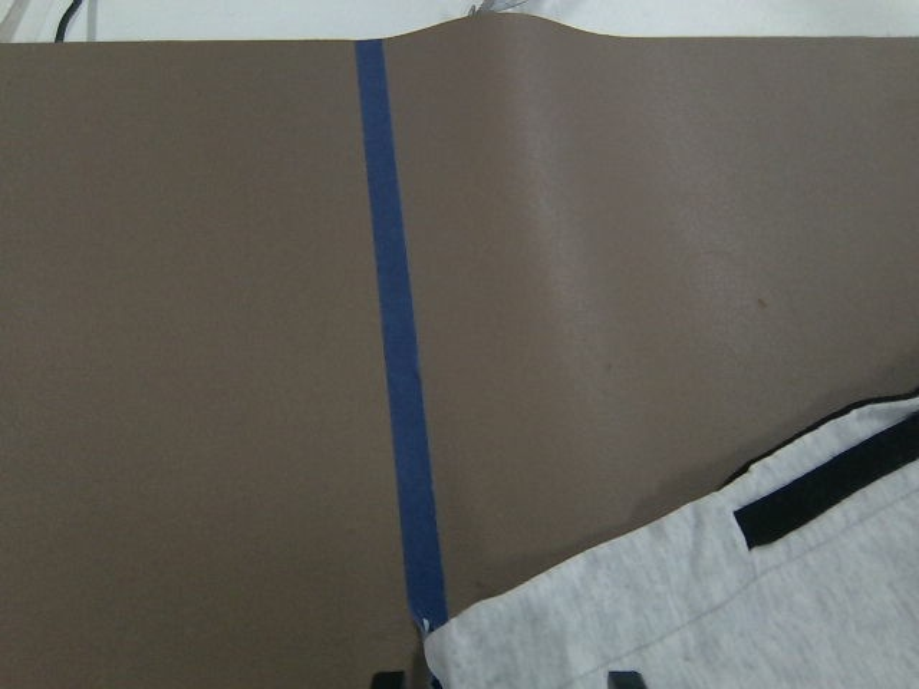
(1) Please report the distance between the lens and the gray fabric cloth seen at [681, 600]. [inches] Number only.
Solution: 7.3
